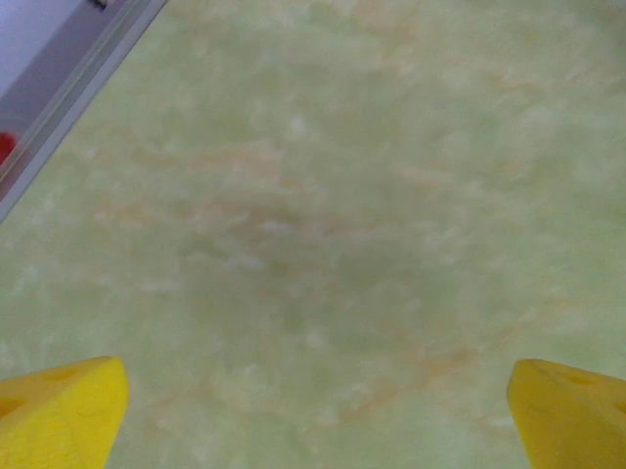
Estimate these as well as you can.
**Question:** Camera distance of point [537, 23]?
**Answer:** 281 mm

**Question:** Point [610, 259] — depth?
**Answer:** 215 mm

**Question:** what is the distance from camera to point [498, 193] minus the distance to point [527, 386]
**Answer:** 146 mm

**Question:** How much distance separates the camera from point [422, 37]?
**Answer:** 274 mm

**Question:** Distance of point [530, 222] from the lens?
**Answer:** 223 mm

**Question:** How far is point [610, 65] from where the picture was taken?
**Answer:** 267 mm

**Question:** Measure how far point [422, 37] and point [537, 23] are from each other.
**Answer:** 89 mm

